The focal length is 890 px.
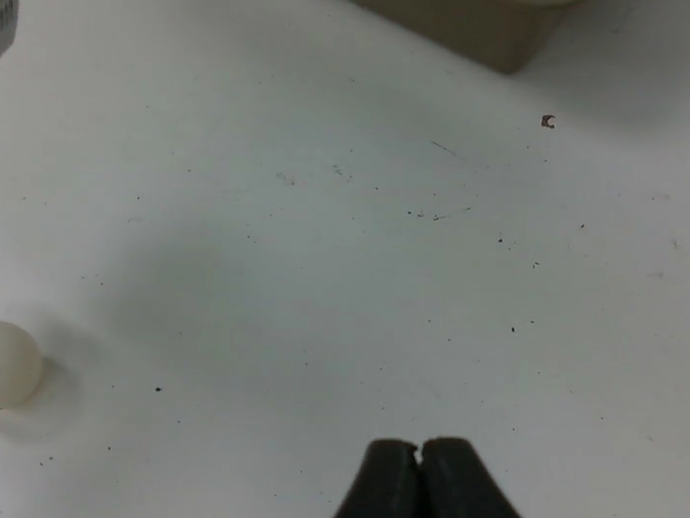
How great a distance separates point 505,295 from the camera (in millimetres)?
461

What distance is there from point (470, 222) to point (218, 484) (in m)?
0.19

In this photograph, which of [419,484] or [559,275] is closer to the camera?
[419,484]

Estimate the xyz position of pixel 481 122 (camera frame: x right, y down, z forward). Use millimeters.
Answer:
(80, -80, 518)

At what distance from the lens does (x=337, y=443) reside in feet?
1.39

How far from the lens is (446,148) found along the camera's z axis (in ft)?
1.67

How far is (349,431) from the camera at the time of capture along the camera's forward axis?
1.401 ft

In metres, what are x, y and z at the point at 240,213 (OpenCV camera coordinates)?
(-0.057, -0.025, 0.487)

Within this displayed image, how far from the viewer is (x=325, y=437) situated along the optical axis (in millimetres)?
425

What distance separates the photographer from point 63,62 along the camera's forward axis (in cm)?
53.9

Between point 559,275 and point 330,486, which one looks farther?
point 559,275

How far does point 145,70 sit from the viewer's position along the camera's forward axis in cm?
53.6

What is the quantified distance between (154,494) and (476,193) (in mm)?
231

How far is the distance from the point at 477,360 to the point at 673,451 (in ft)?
0.34

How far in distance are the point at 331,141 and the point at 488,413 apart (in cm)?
18.2

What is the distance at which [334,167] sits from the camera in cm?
50.2

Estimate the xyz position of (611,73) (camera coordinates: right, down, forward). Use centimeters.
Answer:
(16.2, -11.3, 53.8)

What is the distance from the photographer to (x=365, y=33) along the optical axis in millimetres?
552

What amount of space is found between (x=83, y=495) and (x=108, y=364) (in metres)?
0.07

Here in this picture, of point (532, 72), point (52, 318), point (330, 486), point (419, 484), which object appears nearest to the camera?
point (419, 484)

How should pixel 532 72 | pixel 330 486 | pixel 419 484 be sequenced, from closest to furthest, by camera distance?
pixel 419 484 → pixel 330 486 → pixel 532 72

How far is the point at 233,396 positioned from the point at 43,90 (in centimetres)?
22.3

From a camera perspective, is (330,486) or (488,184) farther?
(488,184)
